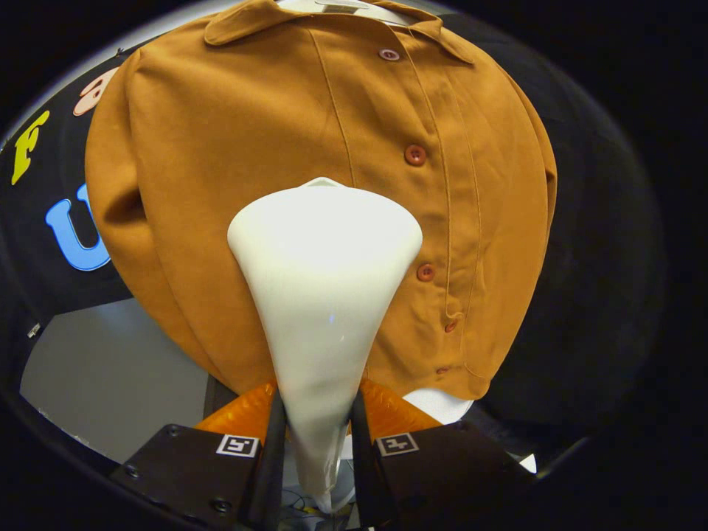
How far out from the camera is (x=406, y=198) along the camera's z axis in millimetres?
149

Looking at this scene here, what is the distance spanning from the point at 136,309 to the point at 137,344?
79 millimetres

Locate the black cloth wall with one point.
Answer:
(26, 244)

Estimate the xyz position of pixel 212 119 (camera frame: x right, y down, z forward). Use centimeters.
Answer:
(-7.7, -10.1, 9.8)

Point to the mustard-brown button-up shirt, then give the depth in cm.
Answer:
(255, 147), 11.4 cm

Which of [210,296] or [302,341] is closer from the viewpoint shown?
[302,341]

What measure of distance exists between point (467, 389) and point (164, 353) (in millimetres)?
377

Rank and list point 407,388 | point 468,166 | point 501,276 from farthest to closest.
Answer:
point 407,388 > point 501,276 > point 468,166

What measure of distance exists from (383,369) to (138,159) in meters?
0.28

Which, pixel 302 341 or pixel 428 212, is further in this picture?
pixel 428 212

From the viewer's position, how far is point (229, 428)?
2.68 inches

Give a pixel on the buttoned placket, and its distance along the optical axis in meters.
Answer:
(432, 192), 0.153 meters

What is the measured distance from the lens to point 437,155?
0.14 metres

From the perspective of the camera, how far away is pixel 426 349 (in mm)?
206

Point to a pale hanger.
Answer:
(351, 7)

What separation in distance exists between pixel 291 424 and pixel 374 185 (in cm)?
16.3

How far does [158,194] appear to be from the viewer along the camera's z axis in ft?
0.34

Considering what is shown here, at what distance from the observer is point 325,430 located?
0.313 ft

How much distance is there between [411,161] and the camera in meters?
0.14

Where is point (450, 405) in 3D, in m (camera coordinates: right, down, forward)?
(0.155, 0.235, 0.285)

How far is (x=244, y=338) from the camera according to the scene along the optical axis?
0.15m
